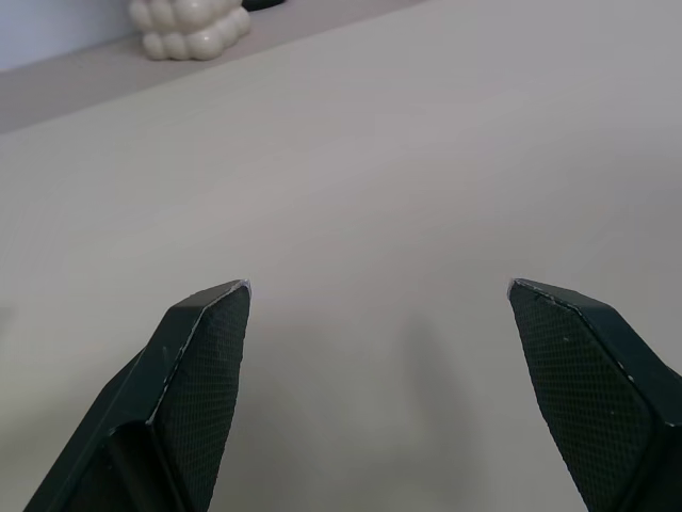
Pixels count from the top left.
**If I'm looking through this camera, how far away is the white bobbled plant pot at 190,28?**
Estimated at 39.2 centimeters.

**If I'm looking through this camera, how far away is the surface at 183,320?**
Estimated at 7.1 centimeters.

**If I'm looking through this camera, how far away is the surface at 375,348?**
Estimated at 14.5 centimeters.

